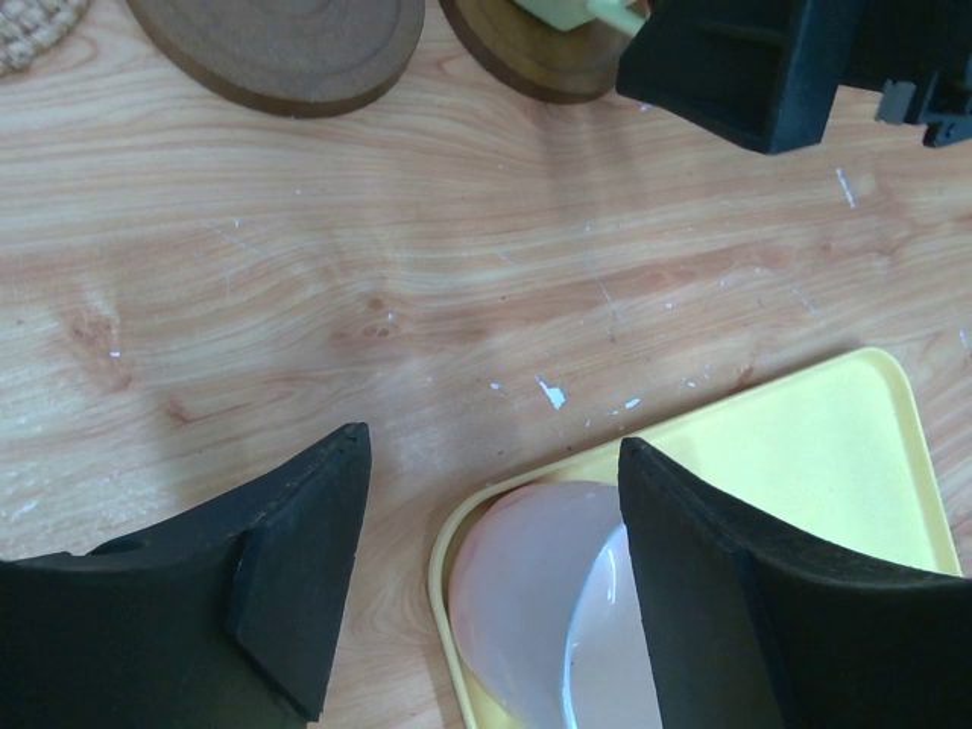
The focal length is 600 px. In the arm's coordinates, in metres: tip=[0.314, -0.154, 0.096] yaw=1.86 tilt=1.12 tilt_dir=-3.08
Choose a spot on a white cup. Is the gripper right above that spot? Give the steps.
White cup: at (544, 615)
Where the gripper would land: (401, 456)
Gap right in the image ≈ 0.020 m
Gap up in the image ≈ -0.044 m
Image right, in the arm's axes = (cos(yaw), sin(yaw)) = (cos(1.86), sin(1.86)) = (-0.285, 0.958)
Image up, in the arm's axes = (-sin(yaw), cos(yaw)) = (-0.958, -0.285)
Move = gap right × image right + gap up × image up = 0.020 × (-0.285, 0.958) + (-0.044) × (-0.958, -0.285) = (0.036, 0.032) m
Target = tip + move = (0.314, -0.154) + (0.036, 0.032) = (0.350, -0.122) m
Length of the move = √(0.036² + 0.032²) = 0.048 m
Lined up (within 0.02 m)? 0.048 ≥ 0.02, so no
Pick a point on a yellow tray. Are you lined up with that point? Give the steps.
Yellow tray: at (817, 447)
Where the gripper would land: (401, 456)
Gap right in the image ≈ 0.233 m
Gap up in the image ≈ 0.014 m
Image right, in the arm's axes = (cos(yaw), sin(yaw)) = (cos(1.86), sin(1.86)) = (-0.285, 0.958)
Image up, in the arm's axes = (-sin(yaw), cos(yaw)) = (-0.958, -0.285)
Move = gap right × image right + gap up × image up = 0.233 × (-0.285, 0.958) + 0.014 × (-0.958, -0.285) = (-0.080, 0.219) m
Target = tip + move = (0.314, -0.154) + (-0.080, 0.219) = (0.234, 0.065) m
Length of the move = √((-0.080)² + 0.219²) = 0.233 m
Lined up (within 0.02 m)? 0.233 ≥ 0.02, so no
